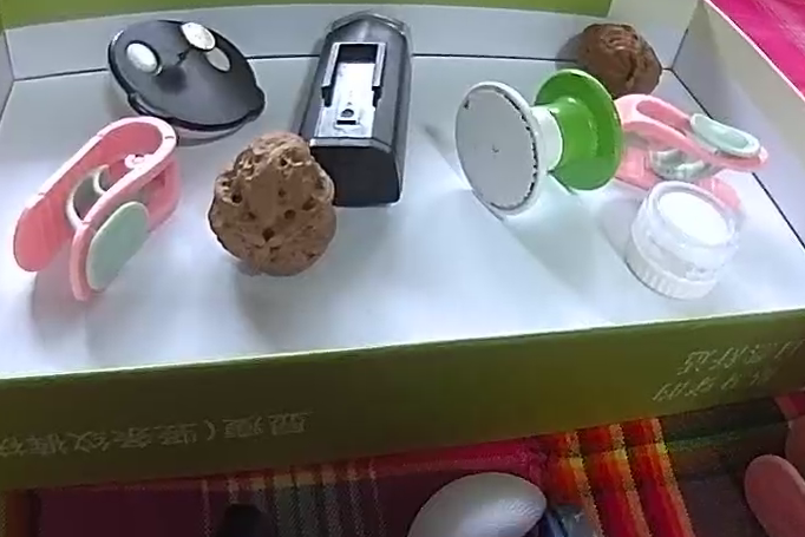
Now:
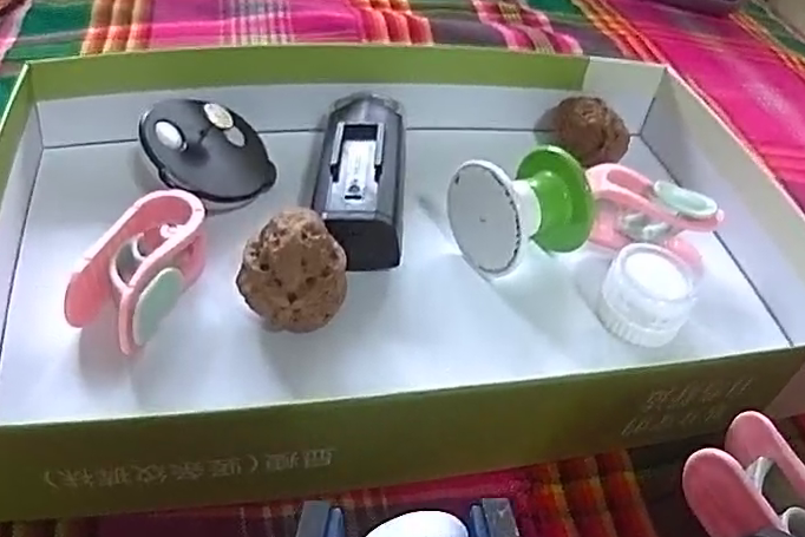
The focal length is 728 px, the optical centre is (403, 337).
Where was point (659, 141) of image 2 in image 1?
[693, 75]
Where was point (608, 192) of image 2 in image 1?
[638, 125]
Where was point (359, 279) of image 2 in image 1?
[351, 215]
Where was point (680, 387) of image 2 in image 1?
[723, 347]
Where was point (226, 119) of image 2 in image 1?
[207, 40]
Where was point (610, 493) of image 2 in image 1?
[637, 468]
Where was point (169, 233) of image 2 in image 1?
[135, 163]
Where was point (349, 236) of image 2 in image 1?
[340, 165]
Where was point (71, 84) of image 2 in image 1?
[42, 9]
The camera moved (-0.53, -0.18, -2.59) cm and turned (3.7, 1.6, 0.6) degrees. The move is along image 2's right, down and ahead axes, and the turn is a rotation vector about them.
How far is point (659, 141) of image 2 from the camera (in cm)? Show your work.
Same point in image 1: (693, 75)
Lens distortion: too large to triangulate
Depth by eye ≈ 27.5 cm
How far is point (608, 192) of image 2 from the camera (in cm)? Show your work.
Same point in image 1: (638, 125)
Lens distortion: too large to triangulate
Depth by eye ≈ 22.0 cm
